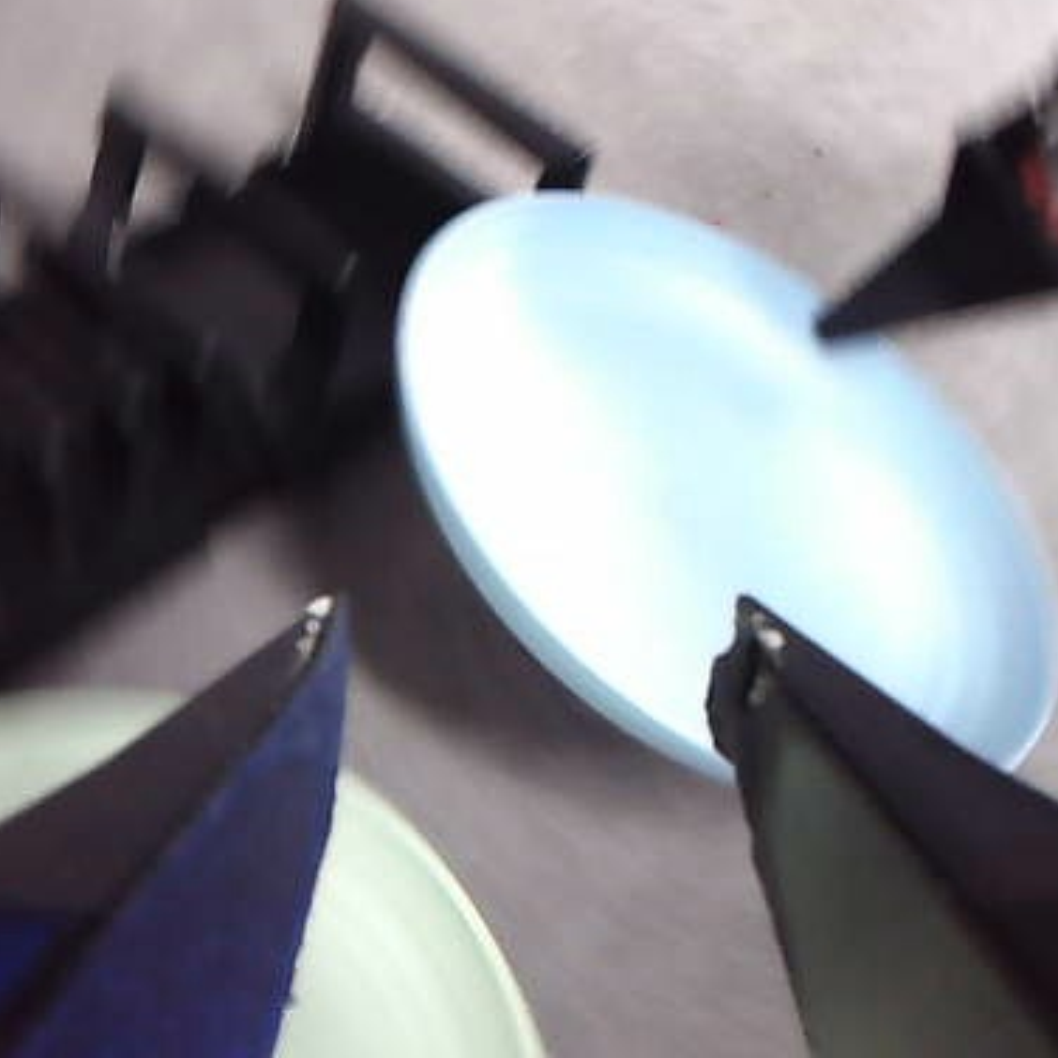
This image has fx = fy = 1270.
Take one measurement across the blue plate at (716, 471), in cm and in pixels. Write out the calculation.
True size ≈ 21.3 cm
Edge pixels: (412, 268), (1024, 754)
Size in pixels = √((1024 − 412)² + (754 − 268)²) = 781 px
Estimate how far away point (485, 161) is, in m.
0.55
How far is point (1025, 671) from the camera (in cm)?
37.4
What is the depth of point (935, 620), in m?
0.39
